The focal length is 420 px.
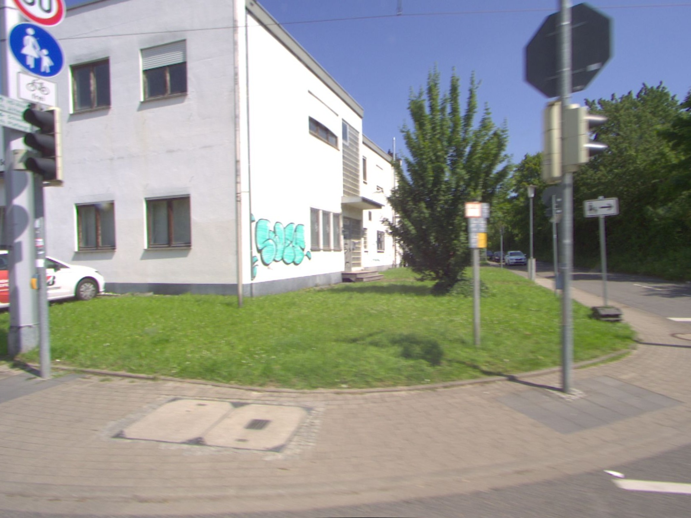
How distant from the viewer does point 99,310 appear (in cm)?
871

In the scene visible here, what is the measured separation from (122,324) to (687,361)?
893 cm

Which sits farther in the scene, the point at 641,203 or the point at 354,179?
the point at 641,203

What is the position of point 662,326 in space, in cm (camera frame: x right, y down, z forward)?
(648, 134, 837)

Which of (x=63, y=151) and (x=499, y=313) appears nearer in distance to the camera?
(x=63, y=151)

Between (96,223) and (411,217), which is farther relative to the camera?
(96,223)

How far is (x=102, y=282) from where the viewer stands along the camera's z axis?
1200cm

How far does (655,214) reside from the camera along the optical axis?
26138 mm

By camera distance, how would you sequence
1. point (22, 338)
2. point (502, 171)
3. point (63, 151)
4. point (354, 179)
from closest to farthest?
point (63, 151), point (22, 338), point (502, 171), point (354, 179)

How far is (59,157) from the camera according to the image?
518 cm

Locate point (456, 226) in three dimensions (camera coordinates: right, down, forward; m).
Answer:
(2.85, -0.80, 10.78)

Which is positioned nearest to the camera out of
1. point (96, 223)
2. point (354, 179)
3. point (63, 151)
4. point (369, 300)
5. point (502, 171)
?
point (63, 151)

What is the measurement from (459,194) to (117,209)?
10.4 m

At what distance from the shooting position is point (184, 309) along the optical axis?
8.85 meters

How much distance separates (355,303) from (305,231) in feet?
20.9

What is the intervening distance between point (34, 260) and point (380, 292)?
7.89 meters

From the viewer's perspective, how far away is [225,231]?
12023mm

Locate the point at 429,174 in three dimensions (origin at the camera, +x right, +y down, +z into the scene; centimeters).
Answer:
(213, -204, 1063)

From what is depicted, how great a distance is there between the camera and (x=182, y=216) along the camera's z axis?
515 inches

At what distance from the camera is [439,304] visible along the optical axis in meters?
9.86

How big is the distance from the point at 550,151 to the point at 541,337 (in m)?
3.00

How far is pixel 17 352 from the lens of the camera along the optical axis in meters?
6.38

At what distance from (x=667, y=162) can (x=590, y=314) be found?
77.7 ft
